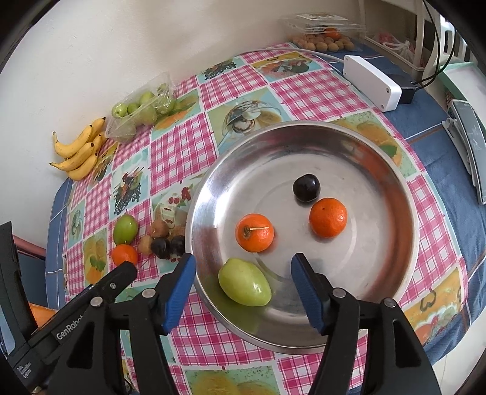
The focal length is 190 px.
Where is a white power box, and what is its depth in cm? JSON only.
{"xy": [372, 81], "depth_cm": 17.9}
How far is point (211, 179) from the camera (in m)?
0.205
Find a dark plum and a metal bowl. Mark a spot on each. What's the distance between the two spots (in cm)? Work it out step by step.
Dark plum: pixel (306, 187), depth: about 17.4 cm
Metal bowl: pixel (395, 170), depth: about 13.7 cm
Difference across the image: about 9.2 cm
Depth difference = 17.4 - 13.7 = 3.7 cm
Distance = sqrt(difference across the image^2 + depth difference^2) = sqrt(9.2^2 + 3.7^2) = 9.9 cm
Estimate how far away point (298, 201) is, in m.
0.196
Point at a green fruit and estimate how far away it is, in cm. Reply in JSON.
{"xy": [244, 286], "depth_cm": 15.3}
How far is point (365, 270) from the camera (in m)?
0.148
